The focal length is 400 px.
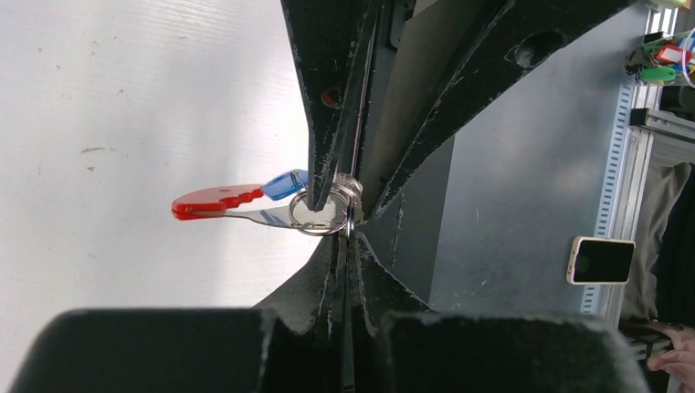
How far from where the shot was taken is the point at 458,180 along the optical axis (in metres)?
0.522

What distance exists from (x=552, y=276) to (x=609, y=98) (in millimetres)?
307

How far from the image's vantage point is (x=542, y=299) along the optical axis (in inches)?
24.73

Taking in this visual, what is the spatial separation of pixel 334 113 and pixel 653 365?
3.241ft

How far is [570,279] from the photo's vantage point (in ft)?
2.103

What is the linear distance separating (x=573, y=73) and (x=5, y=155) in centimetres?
69.3

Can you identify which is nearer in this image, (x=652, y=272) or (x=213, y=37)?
(x=213, y=37)

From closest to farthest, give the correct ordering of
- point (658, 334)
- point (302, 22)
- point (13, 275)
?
point (302, 22)
point (13, 275)
point (658, 334)

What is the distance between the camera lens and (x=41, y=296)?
0.341 m

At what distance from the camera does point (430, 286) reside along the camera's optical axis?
0.522 meters

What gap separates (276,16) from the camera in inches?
15.39

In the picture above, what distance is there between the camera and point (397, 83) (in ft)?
0.357

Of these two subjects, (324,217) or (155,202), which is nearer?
(324,217)

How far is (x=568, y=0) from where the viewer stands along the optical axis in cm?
6.3

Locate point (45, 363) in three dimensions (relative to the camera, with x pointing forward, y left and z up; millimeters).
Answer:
(32, 24, -13)

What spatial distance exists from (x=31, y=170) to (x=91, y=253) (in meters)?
0.084

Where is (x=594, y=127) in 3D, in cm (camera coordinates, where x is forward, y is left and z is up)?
(62.9, -40.0, 11.2)

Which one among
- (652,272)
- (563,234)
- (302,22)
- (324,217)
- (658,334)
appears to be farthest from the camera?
(652,272)

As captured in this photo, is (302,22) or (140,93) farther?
(140,93)

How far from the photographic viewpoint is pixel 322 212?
0.143 m

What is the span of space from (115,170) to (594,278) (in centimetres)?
71.7

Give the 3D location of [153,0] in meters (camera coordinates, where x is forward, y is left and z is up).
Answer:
(0.345, 0.170, 0.173)

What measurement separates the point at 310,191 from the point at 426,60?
5.4 centimetres
